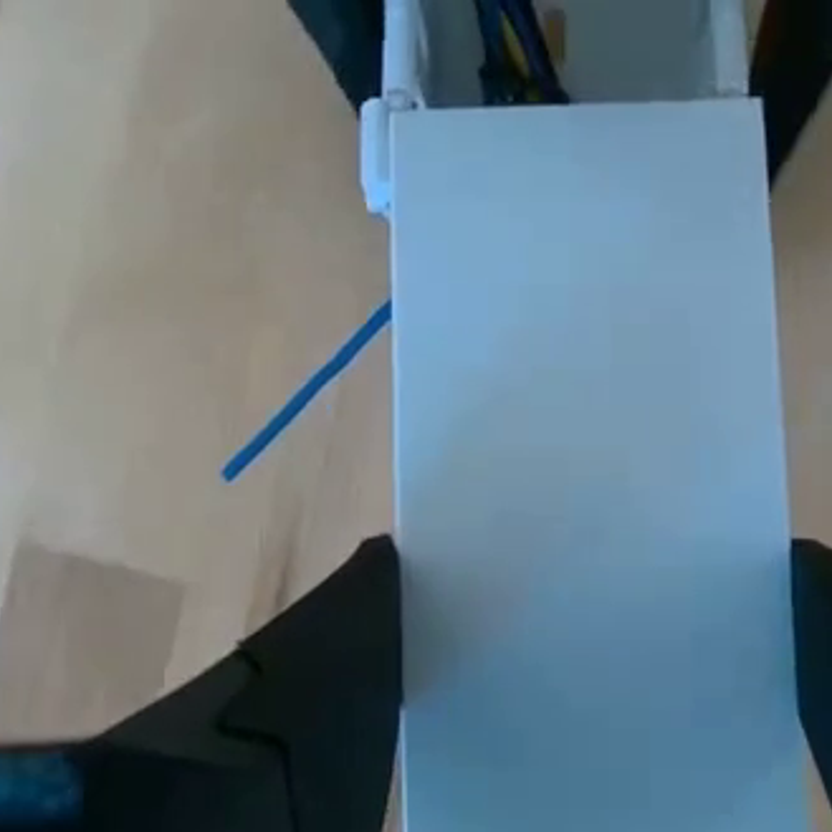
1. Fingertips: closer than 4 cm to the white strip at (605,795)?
yes
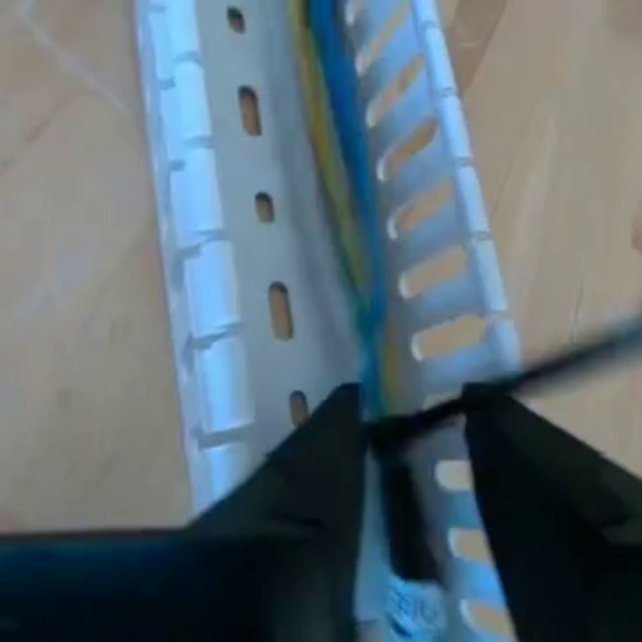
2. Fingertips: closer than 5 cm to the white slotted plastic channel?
no
